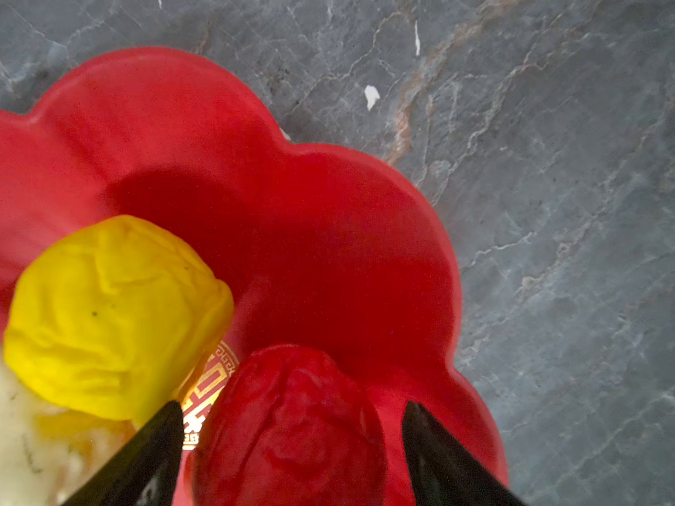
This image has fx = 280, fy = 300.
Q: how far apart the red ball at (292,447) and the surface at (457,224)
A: About 12.4 centimetres
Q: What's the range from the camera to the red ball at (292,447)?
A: About 7.8 centimetres
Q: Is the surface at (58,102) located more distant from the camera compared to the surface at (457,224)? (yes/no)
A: No
